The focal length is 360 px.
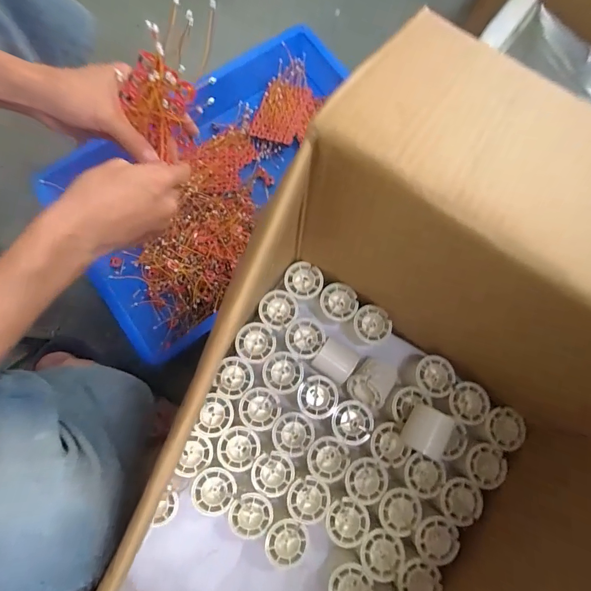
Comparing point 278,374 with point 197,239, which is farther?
point 197,239

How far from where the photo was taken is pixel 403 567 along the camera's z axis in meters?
0.444

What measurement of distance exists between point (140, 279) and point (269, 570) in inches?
19.82

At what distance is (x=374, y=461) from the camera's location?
0.469 meters

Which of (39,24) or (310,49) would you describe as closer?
(39,24)

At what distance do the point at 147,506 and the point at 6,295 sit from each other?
0.179 m

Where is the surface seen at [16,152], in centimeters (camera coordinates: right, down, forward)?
(-56.4, -28.8, 72.4)

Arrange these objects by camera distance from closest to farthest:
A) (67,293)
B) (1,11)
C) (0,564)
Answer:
1. (0,564)
2. (1,11)
3. (67,293)

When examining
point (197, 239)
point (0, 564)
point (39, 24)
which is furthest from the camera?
point (197, 239)

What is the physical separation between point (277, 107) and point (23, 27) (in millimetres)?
430

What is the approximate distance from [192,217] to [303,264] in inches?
11.19

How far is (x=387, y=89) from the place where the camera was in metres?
0.271

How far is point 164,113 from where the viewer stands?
35.8 cm

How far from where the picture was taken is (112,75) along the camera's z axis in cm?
33.6

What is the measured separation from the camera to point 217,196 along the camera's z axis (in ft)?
2.290

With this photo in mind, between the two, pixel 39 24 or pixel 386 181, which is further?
pixel 39 24

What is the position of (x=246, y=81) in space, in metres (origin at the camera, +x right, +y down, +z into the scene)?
(-0.102, -0.451, 0.757)

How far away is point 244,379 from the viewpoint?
496 mm

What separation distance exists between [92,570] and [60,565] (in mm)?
24

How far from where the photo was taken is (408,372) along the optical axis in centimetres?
53.4

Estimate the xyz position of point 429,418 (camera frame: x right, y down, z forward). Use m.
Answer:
(0.163, 0.149, 0.437)

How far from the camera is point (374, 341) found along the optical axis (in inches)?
19.84

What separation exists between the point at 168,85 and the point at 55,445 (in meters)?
0.320
